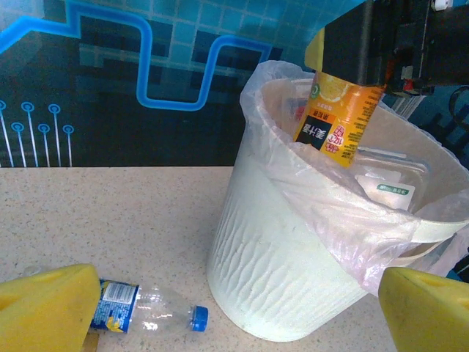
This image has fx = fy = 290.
[INFO] the blue-capped bottle at (143, 308) up/down from approach axis (gripper frame): down by 9.0 in
[INFO] left/right shift for the orange bottle at (333, 125): right by 3.3 in
[INFO] the bin at (278, 279) lateral position vs fingertips: right by 1.7 in
[INFO] side offset the blue-capped bottle at (143, 308): left by 4.6 in
